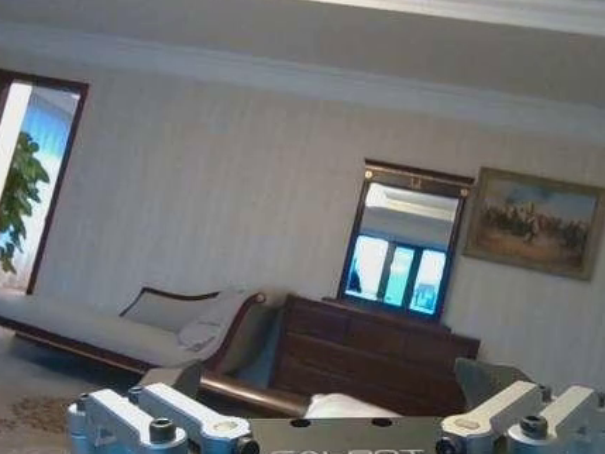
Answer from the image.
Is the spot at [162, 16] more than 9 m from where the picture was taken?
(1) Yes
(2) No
2

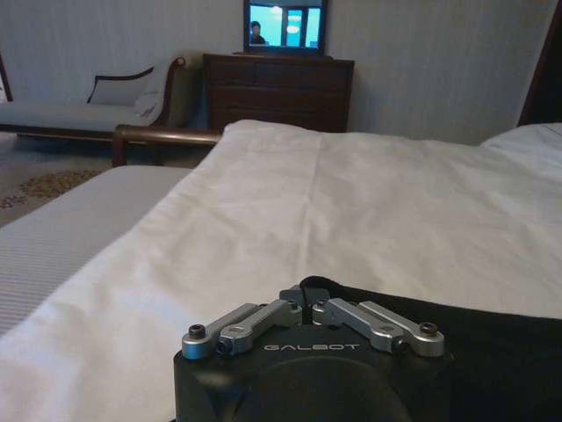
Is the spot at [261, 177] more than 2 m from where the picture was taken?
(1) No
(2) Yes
1

